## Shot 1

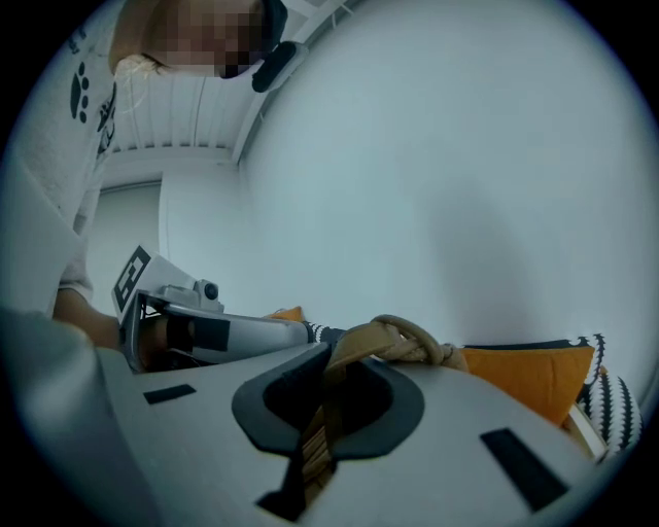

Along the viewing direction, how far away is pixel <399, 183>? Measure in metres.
0.54
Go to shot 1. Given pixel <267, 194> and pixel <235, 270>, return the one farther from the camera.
pixel <235, 270>
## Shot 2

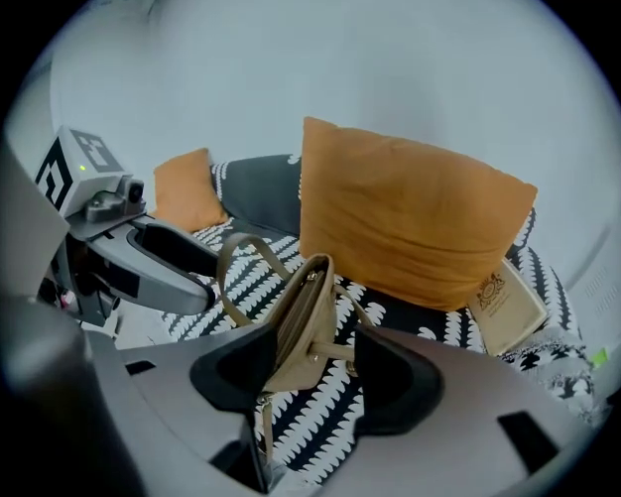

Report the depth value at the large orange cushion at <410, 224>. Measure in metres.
0.26
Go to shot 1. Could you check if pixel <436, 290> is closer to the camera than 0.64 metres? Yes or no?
Yes
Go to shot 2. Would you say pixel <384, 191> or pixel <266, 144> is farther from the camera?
pixel <266, 144>
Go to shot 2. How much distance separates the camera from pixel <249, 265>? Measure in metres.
0.50
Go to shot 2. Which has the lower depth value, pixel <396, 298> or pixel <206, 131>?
pixel <396, 298>
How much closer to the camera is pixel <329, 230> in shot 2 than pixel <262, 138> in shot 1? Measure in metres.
1.01
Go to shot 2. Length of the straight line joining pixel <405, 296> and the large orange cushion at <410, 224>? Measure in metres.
0.21
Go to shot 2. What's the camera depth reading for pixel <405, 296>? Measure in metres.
0.35
